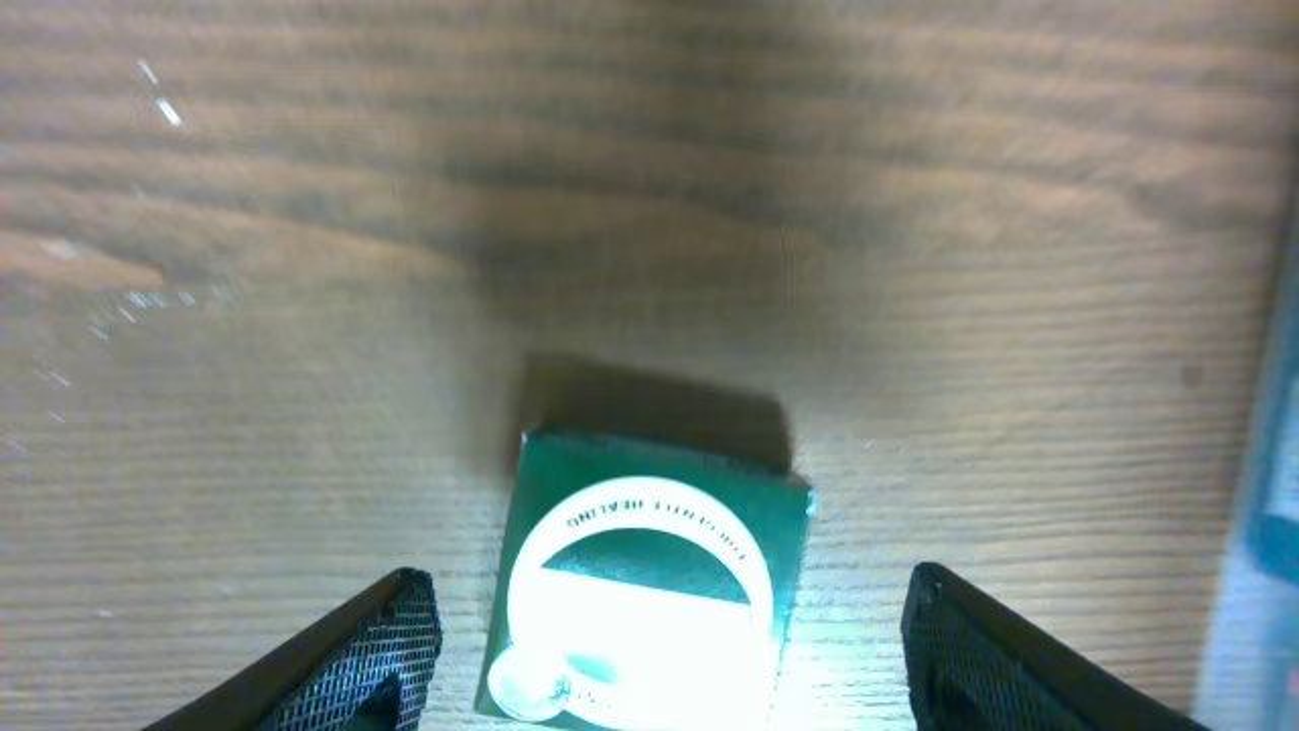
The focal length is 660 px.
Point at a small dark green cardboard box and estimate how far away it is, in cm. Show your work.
Position in the image: (656, 530)
Edge pixels: (499, 566), (789, 617)
Span in the image = sqrt((789 - 499)^2 + (617 - 566)^2) = 294 px
Actual span: about 6.2 cm
Distance = focal length * actual span / span in the image = 660 * 6.2 / 294 = 13.9 cm
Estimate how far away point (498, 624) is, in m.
0.140
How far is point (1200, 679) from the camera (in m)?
0.170
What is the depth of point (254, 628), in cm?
16.4
